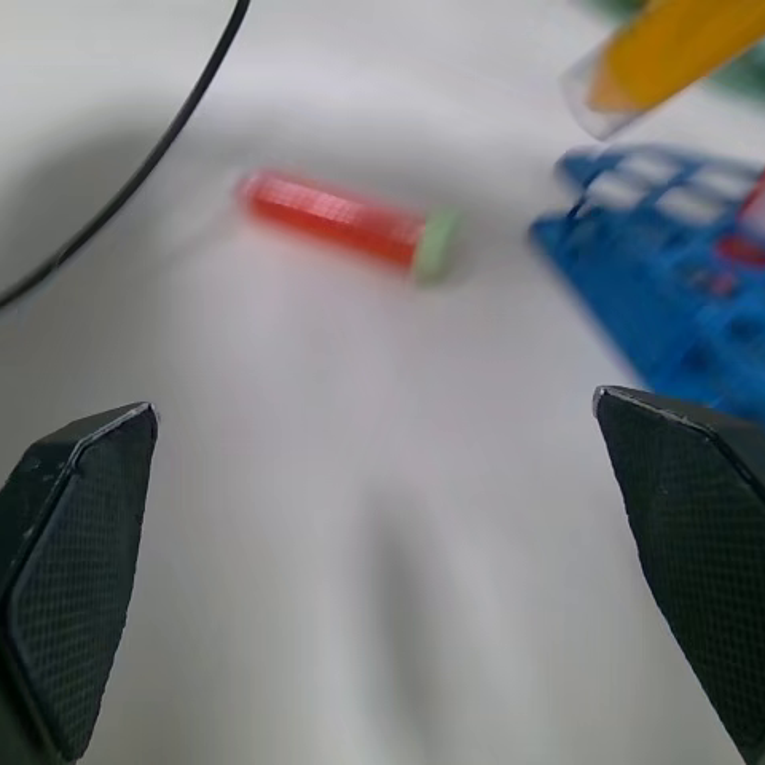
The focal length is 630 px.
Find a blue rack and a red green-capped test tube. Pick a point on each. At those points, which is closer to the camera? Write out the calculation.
Blue rack: at (729, 335), depth ~ 23.2 cm
Red green-capped test tube: at (410, 239), depth ~ 28.6 cm
Compare the depths: 23.2 < 28.6
Closer: blue rack
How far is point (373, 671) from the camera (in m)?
0.176
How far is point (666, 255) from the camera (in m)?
0.262
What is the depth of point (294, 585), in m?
0.191
